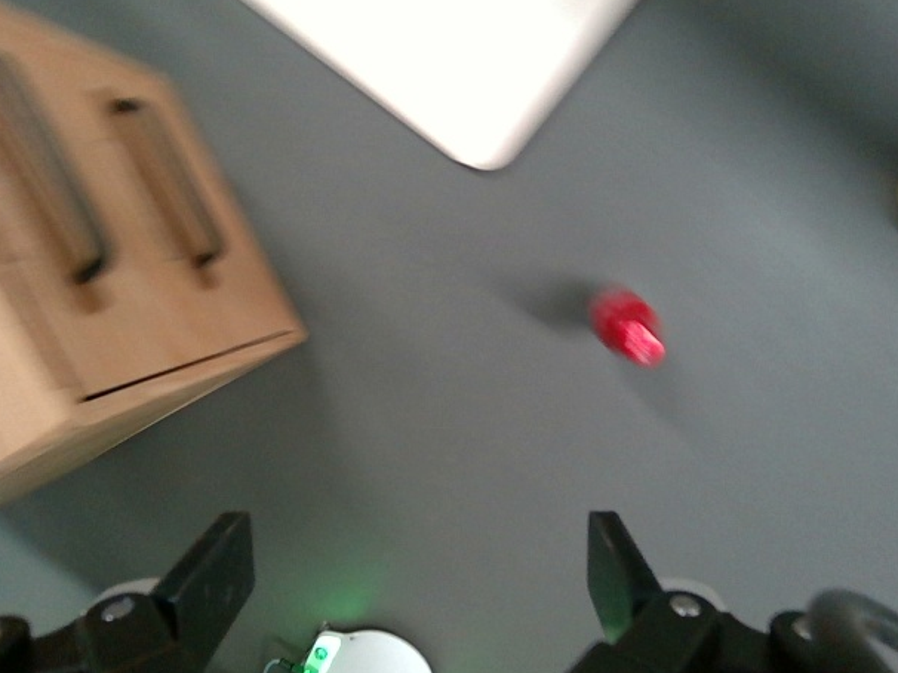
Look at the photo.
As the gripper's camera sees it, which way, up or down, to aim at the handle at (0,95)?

up

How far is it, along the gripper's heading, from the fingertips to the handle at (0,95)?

roughly 0.248 metres

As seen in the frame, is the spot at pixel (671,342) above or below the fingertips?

above

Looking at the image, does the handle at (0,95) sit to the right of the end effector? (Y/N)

N

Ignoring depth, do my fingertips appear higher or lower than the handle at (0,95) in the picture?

lower

